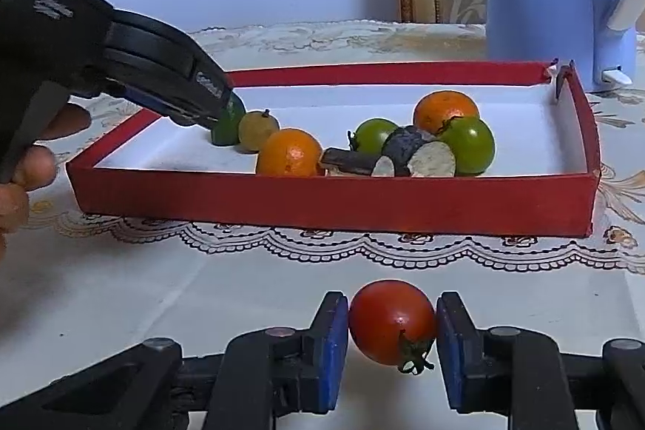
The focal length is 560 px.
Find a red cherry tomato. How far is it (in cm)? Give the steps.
Position in the image: (390, 316)
Opposite edges: (387, 364), (397, 280)
Size in pixels = √((397 − 387)² + (364 − 280)²) = 85 px
Real size ≈ 2.2 cm
Distance from the camera = focal length × real size ÷ size in pixels = 560 × 2.2 ÷ 85 = 14.5 cm
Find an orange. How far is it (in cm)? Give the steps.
Position in the image: (288, 152)
Opposite edges: (258, 152), (322, 152)
Size in pixels = 322 − 258 = 64 px
Real size ≈ 3.5 cm
Distance from the camera = focal length × real size ÷ size in pixels = 560 × 3.5 ÷ 64 = 30.6 cm
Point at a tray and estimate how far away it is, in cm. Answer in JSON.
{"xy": [535, 99], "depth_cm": 42.1}
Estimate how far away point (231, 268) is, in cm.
26.2
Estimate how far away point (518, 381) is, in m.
0.080
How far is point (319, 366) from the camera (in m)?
0.096
